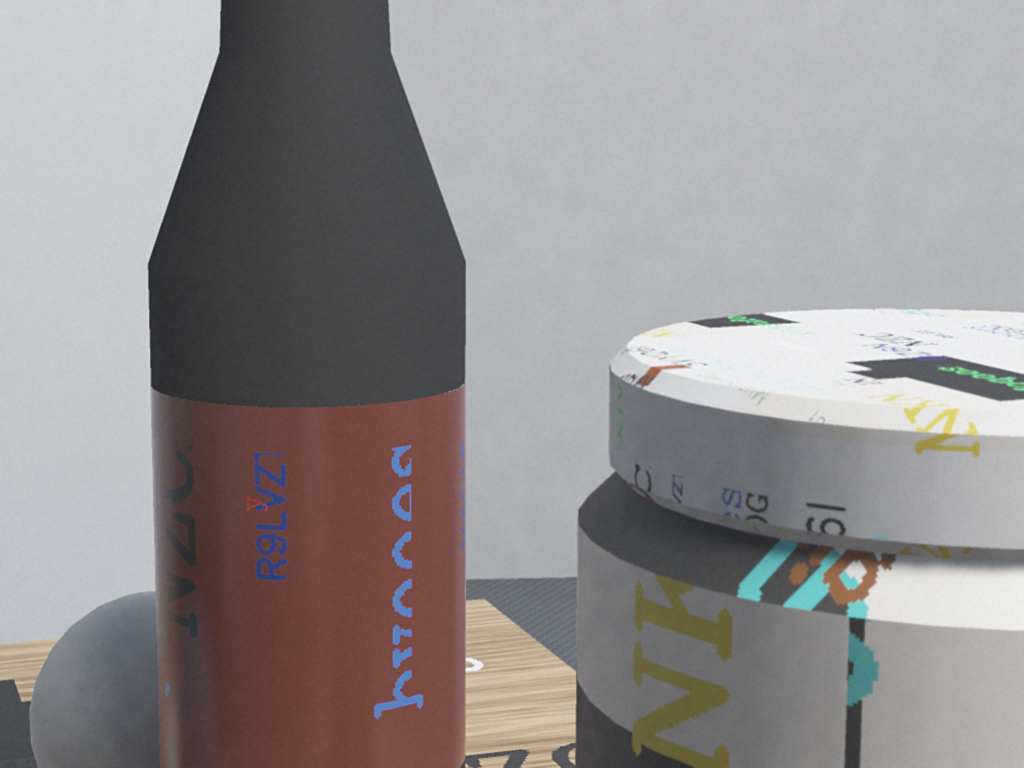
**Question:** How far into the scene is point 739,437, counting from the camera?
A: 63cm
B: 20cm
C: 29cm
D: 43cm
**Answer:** B

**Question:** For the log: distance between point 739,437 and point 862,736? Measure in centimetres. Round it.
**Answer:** 3cm

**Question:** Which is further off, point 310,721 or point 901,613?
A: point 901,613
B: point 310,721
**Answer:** B

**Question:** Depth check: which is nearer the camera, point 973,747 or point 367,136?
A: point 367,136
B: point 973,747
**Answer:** B

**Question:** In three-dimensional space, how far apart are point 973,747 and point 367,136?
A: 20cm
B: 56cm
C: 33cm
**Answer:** A

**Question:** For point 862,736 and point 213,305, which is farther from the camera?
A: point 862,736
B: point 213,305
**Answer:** B

